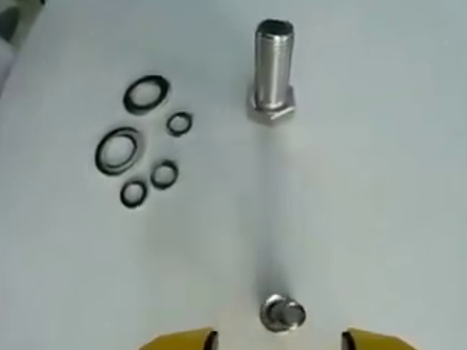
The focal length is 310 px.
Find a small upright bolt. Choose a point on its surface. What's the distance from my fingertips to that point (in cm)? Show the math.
Where the fingertips would meet: pixel (277, 339), depth ≈ 12.5 cm
Small upright bolt: pixel (284, 311), depth ≈ 14.8 cm
Ahead = object depth - fingertip depth = 14.8 - 12.5 = 2.3 cm
Right of the fingertips ≈ 0.4 cm
Down from the fingertips ≈ -0.5 cm
Total distance = sqrt(ahead^2 + right^2 + down^2) = sqrt(2.3^2 + 0.4^2 + (-0.5)^2) = 2.4 cm
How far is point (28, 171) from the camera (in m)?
0.174
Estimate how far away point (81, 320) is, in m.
0.141
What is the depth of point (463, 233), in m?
0.167
